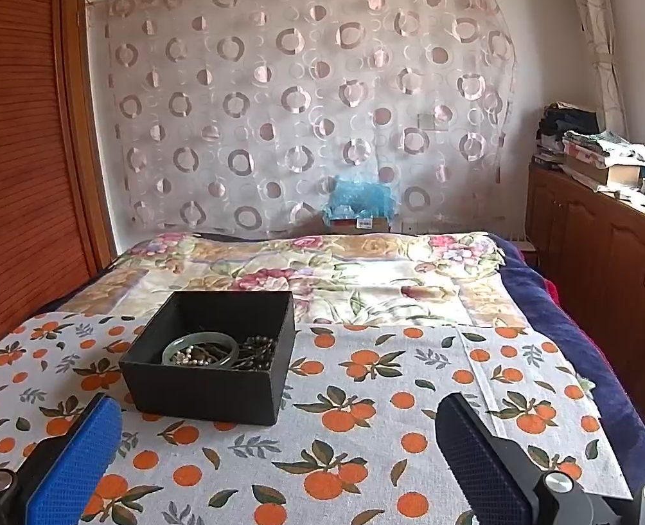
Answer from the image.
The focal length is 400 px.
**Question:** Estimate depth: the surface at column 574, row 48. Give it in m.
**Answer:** 1.71

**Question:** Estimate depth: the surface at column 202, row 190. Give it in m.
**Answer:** 2.18

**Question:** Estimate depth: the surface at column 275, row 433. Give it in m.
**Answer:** 0.29

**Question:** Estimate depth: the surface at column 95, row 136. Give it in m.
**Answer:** 2.04

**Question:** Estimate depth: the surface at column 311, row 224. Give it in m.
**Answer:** 2.22

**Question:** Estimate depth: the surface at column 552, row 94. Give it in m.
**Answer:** 1.84

